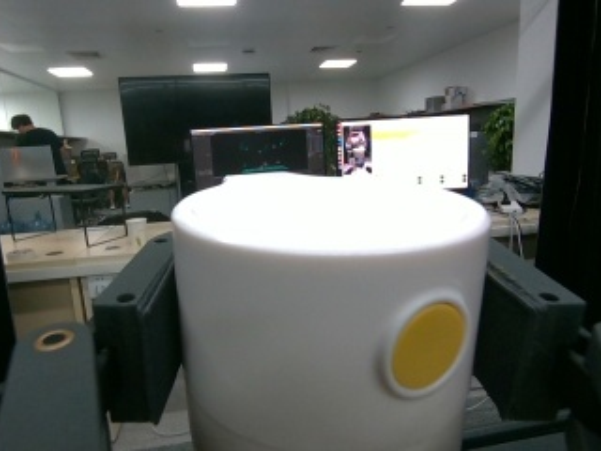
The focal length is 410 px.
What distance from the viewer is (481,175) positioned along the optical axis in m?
1.732

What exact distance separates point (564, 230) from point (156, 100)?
12.224 ft

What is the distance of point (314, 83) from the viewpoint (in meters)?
5.625

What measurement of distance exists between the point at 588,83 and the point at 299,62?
15.387ft

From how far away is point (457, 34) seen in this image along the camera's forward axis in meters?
4.947

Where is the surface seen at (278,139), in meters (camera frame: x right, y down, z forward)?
(-0.092, -0.359, 1.717)

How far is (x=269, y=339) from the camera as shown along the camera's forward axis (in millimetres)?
61

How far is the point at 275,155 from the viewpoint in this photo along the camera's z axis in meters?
1.723

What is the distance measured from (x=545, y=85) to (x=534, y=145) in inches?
11.18

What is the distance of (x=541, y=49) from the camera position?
1.999 meters

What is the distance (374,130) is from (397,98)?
447.8cm

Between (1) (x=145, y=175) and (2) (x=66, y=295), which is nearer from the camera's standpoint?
(2) (x=66, y=295)

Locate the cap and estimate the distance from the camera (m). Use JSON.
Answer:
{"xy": [329, 311], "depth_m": 0.059}

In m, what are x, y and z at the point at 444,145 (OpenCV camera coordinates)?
(0.569, -0.317, 1.642)

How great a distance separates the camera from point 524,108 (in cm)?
215.4

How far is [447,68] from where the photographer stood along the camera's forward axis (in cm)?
521.3

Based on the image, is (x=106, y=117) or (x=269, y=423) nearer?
(x=269, y=423)
